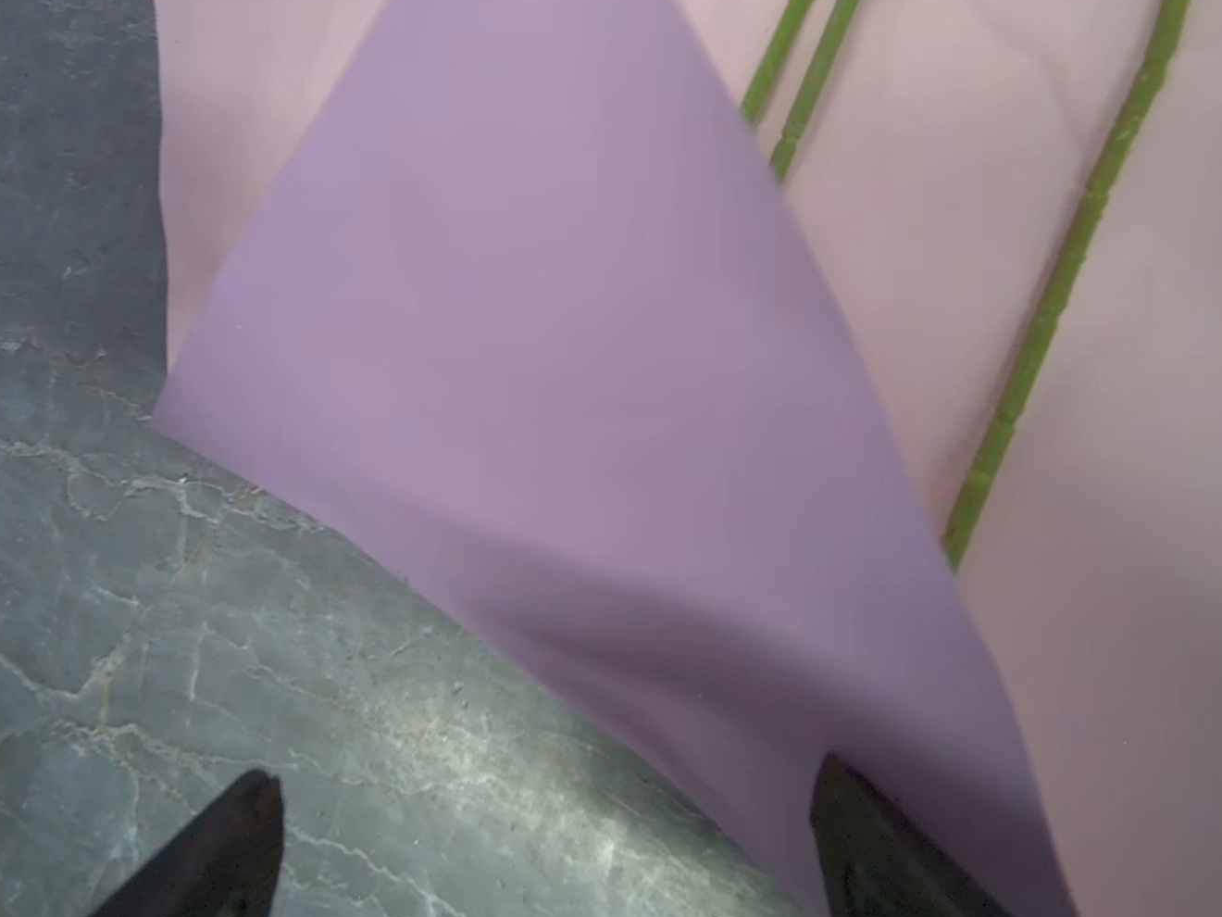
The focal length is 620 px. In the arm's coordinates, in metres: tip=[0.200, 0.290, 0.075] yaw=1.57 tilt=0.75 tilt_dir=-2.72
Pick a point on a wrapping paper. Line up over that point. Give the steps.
Wrapping paper: pixel (1195, 568)
Spot straight below the gripper: (629, 723)
Error right in the image ≈ 0.113 m
Error up in the image ≈ 0.034 m
Image right, in the arm's axes = (cos(yaw), sin(yaw)) = (cos(1.57), sin(1.57)) = (0.001, 1.000)
Image up, in the arm's axes = (-sin(yaw), cos(yaw)) = (-1.000, 0.001)
Move = error right × image right + error up × image up = 0.113 × (0.001, 1.000) + 0.034 × (-1.000, 0.001) = (-0.034, 0.113) m
New position = tip + move = (0.200, 0.290) + (-0.034, 0.113) = (0.166, 0.403) m
Length of the move = √((-0.034)² + 0.113²) = 0.118 m
Already lined up (within 0.02 m)? 0.118 ≥ 0.02, so no
